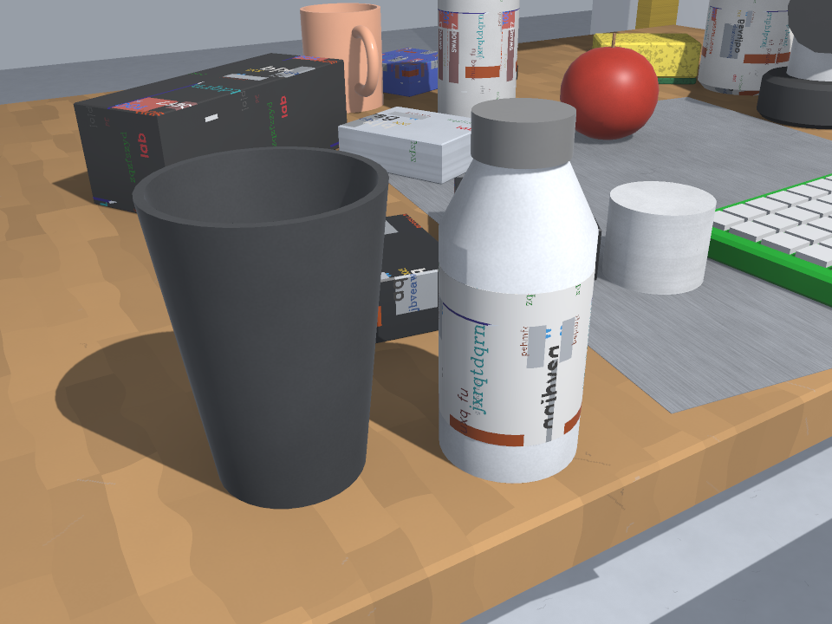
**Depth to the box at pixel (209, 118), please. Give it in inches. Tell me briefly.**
Approximately 19.0 inches.

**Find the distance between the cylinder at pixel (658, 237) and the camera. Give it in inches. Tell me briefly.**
The cylinder at pixel (658, 237) sits about 14.5 inches away.

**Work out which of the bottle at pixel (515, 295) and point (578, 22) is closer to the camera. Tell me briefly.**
It's the bottle at pixel (515, 295).

